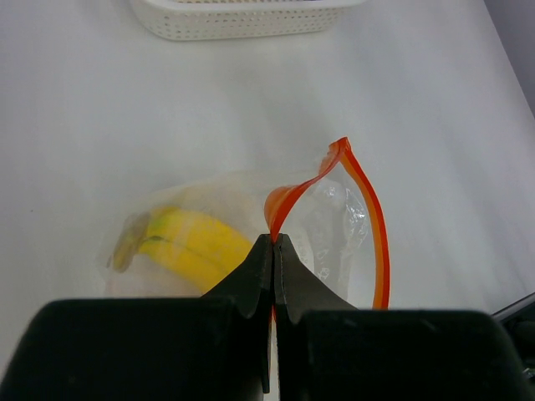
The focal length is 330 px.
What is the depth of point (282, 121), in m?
0.446
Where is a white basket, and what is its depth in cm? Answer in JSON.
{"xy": [197, 20], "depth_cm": 37.8}
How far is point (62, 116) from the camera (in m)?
0.359
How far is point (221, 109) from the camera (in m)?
0.422
